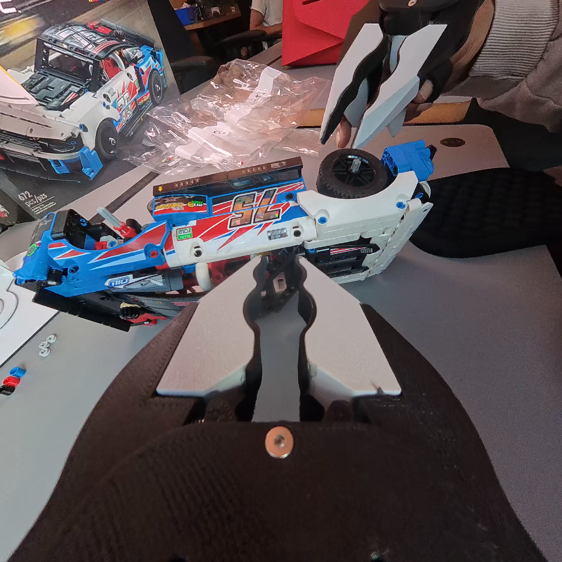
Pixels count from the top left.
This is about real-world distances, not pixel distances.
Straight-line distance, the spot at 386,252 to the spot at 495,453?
About 0.143 m.
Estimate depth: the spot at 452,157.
About 0.366 m.
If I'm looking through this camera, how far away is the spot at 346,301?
About 0.097 m.
